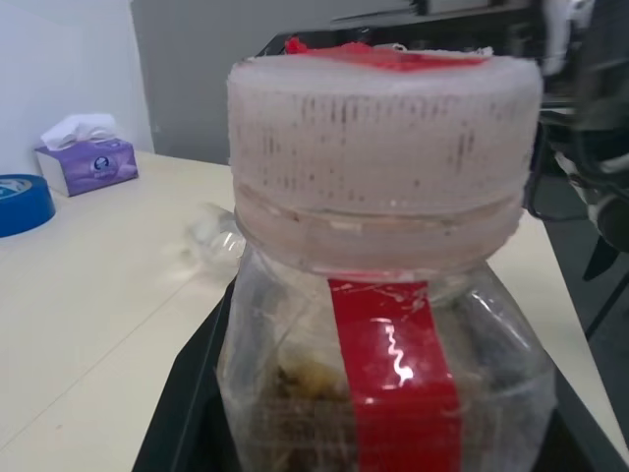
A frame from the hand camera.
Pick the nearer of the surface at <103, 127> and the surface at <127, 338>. surface at <127, 338>
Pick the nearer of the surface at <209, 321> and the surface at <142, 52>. surface at <209, 321>
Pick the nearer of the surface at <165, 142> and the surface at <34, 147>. surface at <34, 147>
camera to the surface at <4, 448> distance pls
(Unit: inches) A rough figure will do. 10
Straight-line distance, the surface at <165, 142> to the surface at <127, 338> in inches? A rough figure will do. 26
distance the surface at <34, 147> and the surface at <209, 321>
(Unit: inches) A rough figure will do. 29
